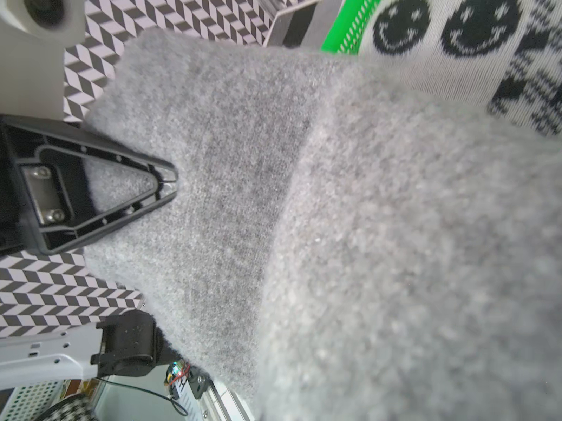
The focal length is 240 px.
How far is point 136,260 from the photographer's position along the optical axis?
0.144m

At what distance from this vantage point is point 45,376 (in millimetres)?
311

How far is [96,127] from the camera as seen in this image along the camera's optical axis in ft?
0.476

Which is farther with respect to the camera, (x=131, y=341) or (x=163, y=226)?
(x=131, y=341)

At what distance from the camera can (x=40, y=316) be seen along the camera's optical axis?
0.575m

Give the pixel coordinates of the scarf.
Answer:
[387, 255]

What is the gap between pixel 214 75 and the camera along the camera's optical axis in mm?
126

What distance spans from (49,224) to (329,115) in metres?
0.155

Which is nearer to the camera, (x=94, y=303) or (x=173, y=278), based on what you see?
(x=173, y=278)

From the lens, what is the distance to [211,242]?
12.5 cm

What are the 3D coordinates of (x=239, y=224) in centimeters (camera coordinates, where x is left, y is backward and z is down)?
(2.1, -12.3, 0.7)

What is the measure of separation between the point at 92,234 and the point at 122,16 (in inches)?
24.27

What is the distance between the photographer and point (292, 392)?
0.067 metres

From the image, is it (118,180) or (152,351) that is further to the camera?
(152,351)

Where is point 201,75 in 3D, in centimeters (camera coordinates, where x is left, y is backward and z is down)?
(4.1, -12.8, -6.6)

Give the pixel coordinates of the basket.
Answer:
[348,29]

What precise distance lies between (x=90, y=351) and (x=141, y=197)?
326mm

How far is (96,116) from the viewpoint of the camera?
0.145 metres

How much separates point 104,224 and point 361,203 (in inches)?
5.62
